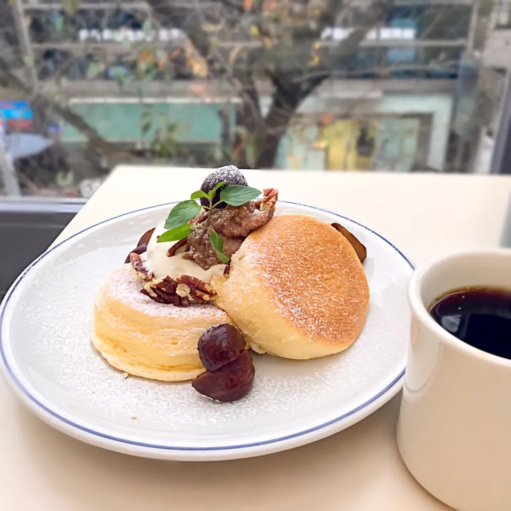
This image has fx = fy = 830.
distance from camera to the green herb sprig seen at (194, 208): 500 mm
estimated depth of the round pancake seen at (296, 289): 483 mm
the pecan nut seen at (179, 290) depth value: 489 mm
range to the whipped cream dollop seen at (174, 261): 510 mm
depth order the point at (477, 334) vs the point at (181, 315) - farther: the point at (181, 315)
Distance (the green herb sprig seen at (194, 208), the round pancake seen at (296, 289)): 79 mm
